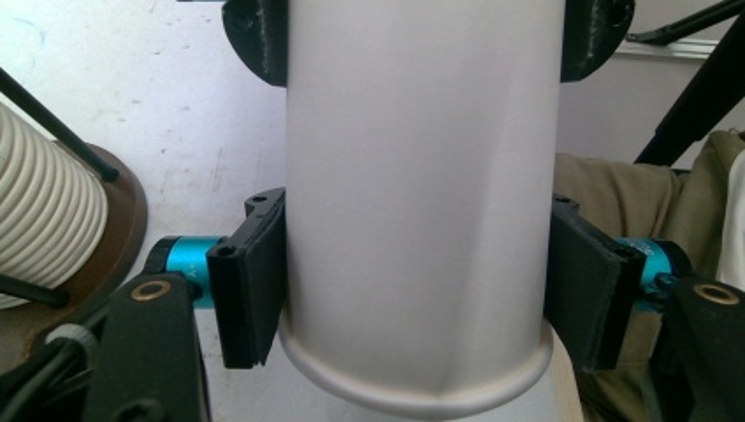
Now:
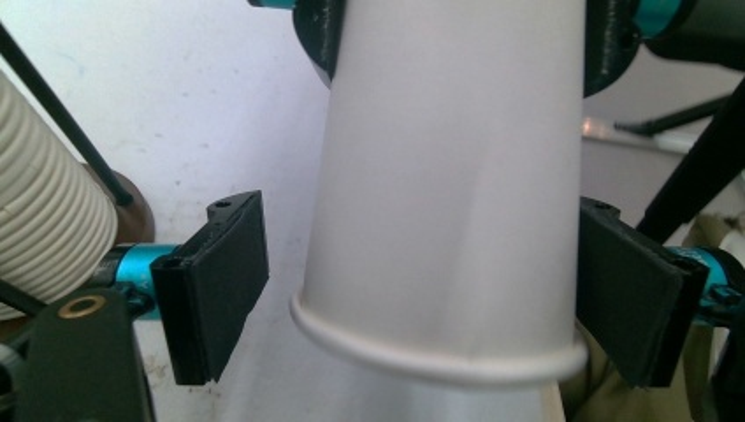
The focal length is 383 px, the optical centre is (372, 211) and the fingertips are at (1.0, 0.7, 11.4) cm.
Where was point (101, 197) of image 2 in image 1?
[87, 179]
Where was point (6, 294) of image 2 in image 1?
[3, 284]
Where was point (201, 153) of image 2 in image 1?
[183, 117]
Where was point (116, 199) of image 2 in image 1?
[101, 176]
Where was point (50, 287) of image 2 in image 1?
[48, 273]
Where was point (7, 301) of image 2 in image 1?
[6, 291]
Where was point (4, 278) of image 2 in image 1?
[1, 269]
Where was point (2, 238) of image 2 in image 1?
[0, 231]
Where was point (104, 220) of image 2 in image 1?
[92, 200]
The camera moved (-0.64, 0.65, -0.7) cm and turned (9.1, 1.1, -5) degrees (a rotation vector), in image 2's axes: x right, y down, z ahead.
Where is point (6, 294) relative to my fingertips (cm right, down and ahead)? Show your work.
Match in image 1: (3, 284)
Lens distortion: small
Corrected for the turn = (3, 284) rotated by (-9.1, -1.1, 5) degrees = (-34, 316)
Parallax in x = -34 - 6 = -40 px
Pixels from centre = -34 - 372 = -406 px
Depth = (focal length * move right - pixels from centre * move ahead) / parallax = (383 * (-0.64) - (-406) * (-0.7)) / (-40) = (-245.12 - 284.2) / (-40) = -529.32 / (-40) = 13.2 cm
Right of the camera ~ -12.8 cm
Down from the camera ~ 2.9 cm
Offset = (right, down, depth) - fingertips = (-12.8, 2.9, 13.2) - (1.0, 0.7, 11.4) = (-13.8, 2.2, 1.8) cm
Is that point where the fingertips would close? no
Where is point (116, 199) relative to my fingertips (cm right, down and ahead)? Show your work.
Match in image 1: (101, 176)
Lens distortion: small
Corrected for the turn = (101, 176) rotated by (-9.1, -1.1, 5) degrees = (93, 213)
Parallax in x = 93 - 116 = -23 px
Pixels from centre = 93 - 372 = -279 px
Depth = (focal length * move right - pixels from centre * move ahead) / parallax = (383 * (-0.64) - (-279) * (-0.7)) / (-23) = (-245.12 - 195.3) / (-23) = -440.42 / (-23) = 19.1 cm
Right of the camera = (x - centre x) * depth / focal length = (116 - 372) * 19.1 / 383 = -12.8 cm
Down from the camera = (y - centre y) * depth / focal length = (199 - 211) * 19.1 / 383 = -0.6 cm
Offset = (right, down, depth) - fingertips = (-12.8, -0.6, 19.1) - (1.0, 0.7, 11.4) = (-13.8, -1.3, 7.7) cm
Is that point where the fingertips would close? no
